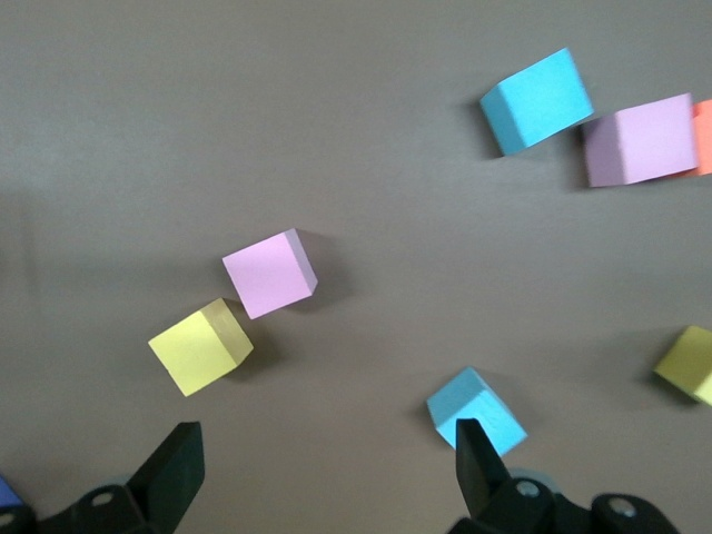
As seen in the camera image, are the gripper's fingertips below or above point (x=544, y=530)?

In the camera image, the gripper's fingertips are above point (x=544, y=530).

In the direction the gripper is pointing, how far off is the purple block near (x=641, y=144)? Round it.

About 21 centimetres.

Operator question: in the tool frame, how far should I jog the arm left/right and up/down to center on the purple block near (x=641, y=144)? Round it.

The alignment correction needed for the purple block near (x=641, y=144) in the gripper's own frame is 25 centimetres to the right and 14 centimetres up.

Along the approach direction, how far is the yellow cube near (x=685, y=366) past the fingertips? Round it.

About 24 centimetres.

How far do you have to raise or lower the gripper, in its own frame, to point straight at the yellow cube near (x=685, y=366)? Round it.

The TCP, moving up or down in the gripper's frame to center on the yellow cube near (x=685, y=366), needs to go 6 centimetres down.

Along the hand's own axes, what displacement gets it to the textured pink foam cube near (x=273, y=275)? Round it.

Using the gripper's own axes, the move from the fingertips to the textured pink foam cube near (x=273, y=275) is 6 centimetres to the left, 3 centimetres up and 22 centimetres forward.

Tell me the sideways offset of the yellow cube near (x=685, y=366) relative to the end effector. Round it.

Looks like 33 centimetres to the right.

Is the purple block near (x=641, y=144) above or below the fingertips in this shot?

In the shot, the purple block near (x=641, y=144) is above the fingertips.

